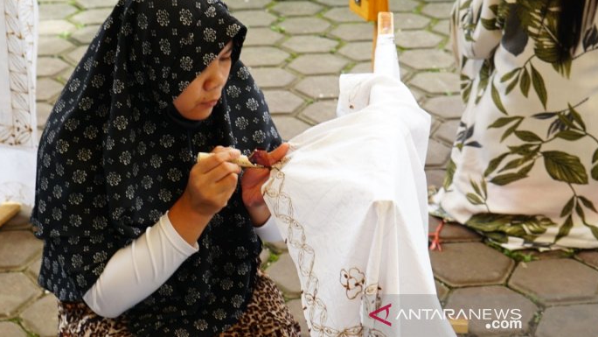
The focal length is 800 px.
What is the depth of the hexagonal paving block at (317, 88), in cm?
453.1
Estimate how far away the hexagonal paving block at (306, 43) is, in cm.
506.2
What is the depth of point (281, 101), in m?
4.363
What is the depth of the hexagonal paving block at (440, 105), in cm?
432.0
